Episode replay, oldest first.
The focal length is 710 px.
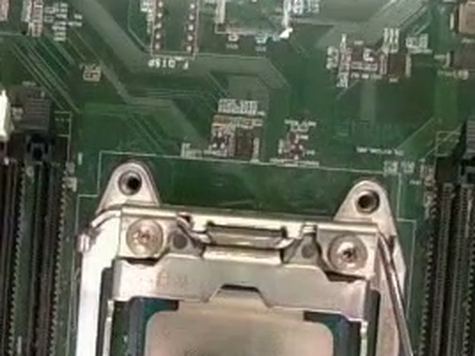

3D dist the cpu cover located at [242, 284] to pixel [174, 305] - 1.6 centimetres
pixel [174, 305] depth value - 16.0 centimetres
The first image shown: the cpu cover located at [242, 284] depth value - 15.9 centimetres
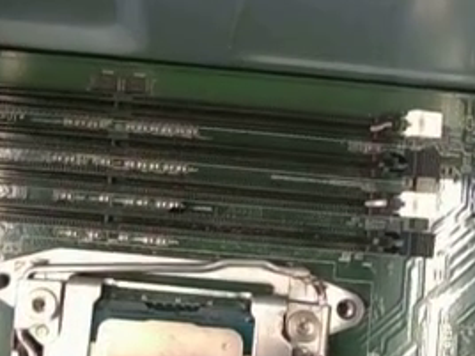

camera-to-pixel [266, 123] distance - 19.3 centimetres
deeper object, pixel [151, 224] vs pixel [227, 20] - pixel [151, 224]
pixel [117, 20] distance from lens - 17.3 centimetres
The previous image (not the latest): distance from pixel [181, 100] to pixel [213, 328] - 5.4 centimetres
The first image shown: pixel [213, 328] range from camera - 15.8 centimetres
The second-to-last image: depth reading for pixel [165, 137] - 16.7 centimetres
